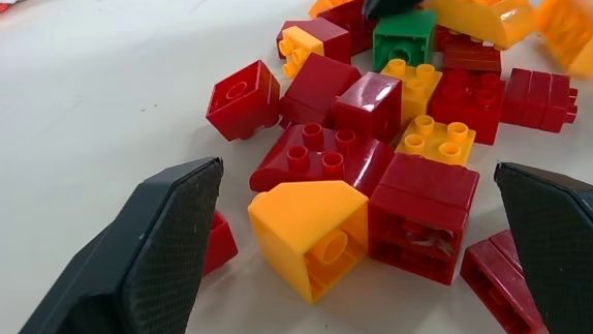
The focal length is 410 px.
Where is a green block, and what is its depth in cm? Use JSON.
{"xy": [404, 38], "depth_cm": 22.8}
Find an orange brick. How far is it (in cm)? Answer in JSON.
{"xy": [584, 22], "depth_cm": 22.0}
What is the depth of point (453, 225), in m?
0.126
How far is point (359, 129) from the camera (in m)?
0.179
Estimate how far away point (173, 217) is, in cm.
7.2
